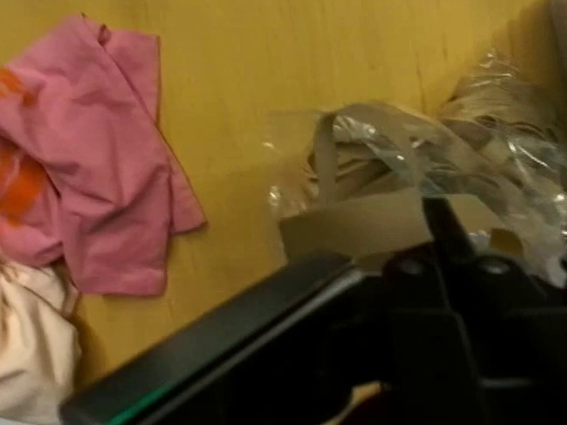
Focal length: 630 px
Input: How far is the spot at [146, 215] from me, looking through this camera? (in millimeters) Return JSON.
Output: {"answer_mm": 508}
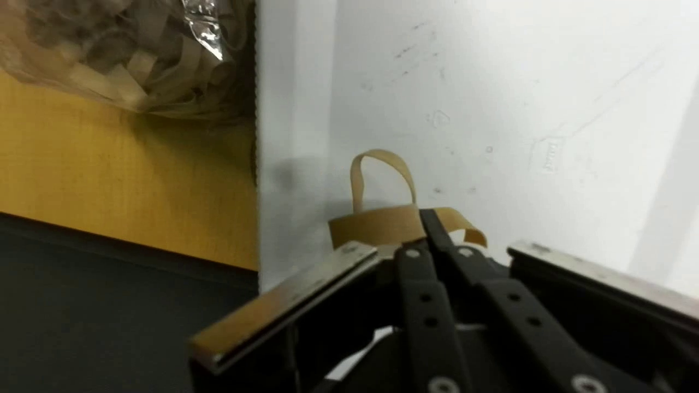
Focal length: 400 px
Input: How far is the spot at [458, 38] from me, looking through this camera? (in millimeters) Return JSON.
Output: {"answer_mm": 208}
